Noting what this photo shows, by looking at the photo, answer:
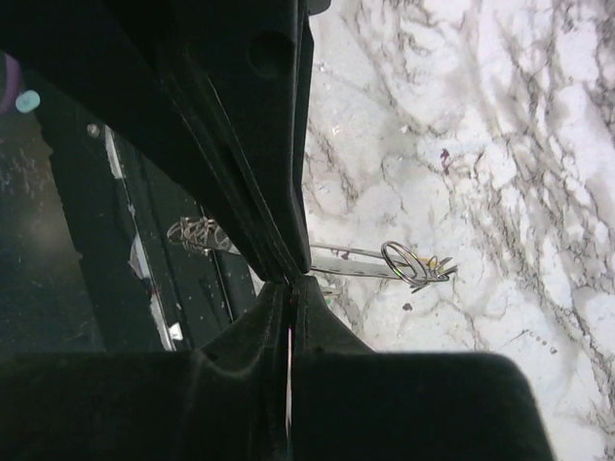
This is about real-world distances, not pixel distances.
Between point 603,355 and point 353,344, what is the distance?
1.407ft

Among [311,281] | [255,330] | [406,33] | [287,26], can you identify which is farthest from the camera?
[406,33]

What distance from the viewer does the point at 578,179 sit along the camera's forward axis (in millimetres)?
368

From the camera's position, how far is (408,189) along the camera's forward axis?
0.366m

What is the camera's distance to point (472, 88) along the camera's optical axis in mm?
362

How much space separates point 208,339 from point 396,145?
0.261 metres

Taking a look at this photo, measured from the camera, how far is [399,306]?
0.371m

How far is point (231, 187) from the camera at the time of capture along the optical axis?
0.092 meters

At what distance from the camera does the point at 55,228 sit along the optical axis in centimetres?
36.2

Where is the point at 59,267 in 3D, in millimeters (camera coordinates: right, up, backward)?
(-236, -35, -364)

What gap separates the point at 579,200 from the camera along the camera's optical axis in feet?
1.210

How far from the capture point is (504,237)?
36.9cm

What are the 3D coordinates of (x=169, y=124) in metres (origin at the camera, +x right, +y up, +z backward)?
(-0.027, 0.021, -0.074)

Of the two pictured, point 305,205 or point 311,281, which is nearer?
point 311,281

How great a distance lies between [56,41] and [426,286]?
1.177 ft

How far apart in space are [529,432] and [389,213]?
0.345 meters

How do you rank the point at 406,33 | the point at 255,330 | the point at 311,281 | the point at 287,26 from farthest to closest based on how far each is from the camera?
the point at 406,33, the point at 311,281, the point at 255,330, the point at 287,26

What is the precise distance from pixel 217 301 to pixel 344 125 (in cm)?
20.8

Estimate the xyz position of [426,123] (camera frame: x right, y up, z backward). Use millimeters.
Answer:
(113, 102, -363)

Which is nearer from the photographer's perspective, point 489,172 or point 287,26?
point 287,26

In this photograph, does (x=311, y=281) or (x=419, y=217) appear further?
(x=419, y=217)

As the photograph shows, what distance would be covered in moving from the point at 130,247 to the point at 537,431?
1.257ft

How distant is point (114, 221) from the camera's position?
0.362m
